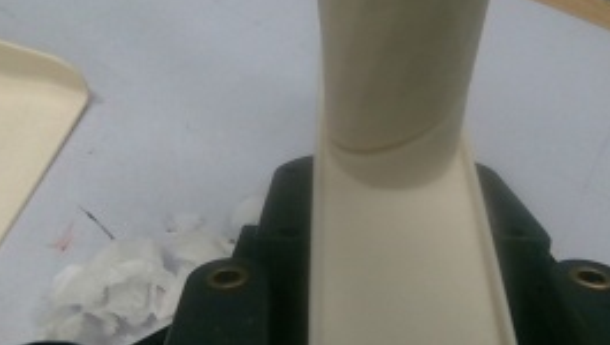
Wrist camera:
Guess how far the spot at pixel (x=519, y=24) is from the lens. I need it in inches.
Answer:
12 inches
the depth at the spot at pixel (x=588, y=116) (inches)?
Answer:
9 inches
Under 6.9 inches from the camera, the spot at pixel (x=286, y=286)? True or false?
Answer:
true
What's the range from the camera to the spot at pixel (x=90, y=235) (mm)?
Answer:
170 millimetres
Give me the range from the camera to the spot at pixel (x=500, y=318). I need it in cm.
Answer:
7 centimetres
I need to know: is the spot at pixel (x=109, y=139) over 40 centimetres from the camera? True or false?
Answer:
false
